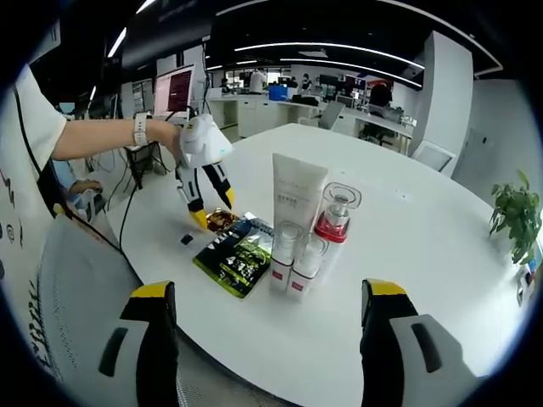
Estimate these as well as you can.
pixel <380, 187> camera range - 0.50 m
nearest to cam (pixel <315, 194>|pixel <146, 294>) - pixel <146, 294>
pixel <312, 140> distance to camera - 0.84 m
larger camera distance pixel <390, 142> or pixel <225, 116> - pixel <225, 116>
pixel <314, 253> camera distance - 0.17 m
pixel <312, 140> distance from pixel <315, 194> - 0.75 m
